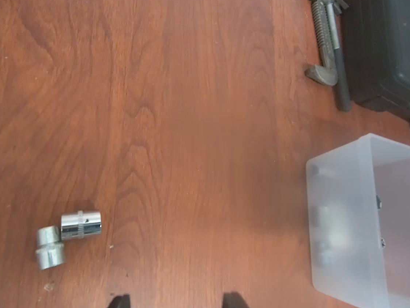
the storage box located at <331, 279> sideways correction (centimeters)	15 right
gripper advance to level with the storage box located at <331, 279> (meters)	0.10
